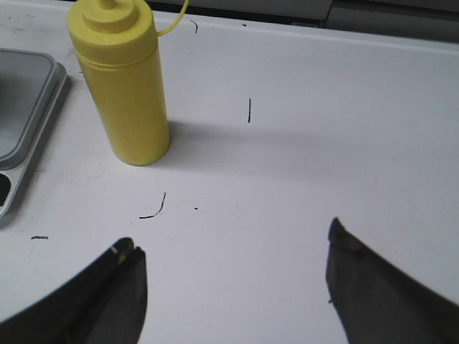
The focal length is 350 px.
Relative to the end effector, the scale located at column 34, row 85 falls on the left.
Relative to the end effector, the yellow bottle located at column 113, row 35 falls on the left.
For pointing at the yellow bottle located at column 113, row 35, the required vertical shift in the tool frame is up.
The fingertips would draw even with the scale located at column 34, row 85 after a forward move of 28 cm.
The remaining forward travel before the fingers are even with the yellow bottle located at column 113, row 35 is 16 cm.
